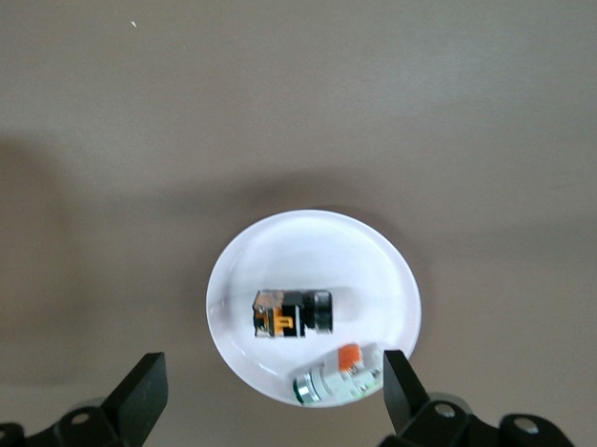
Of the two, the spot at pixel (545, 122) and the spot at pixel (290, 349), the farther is the spot at pixel (290, 349).
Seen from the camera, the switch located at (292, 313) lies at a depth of twelve inches.
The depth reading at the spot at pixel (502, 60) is eleven inches.
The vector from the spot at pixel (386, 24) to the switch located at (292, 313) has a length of nine inches.
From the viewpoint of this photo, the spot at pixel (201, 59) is twelve inches away.
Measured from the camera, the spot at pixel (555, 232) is twelve inches away.
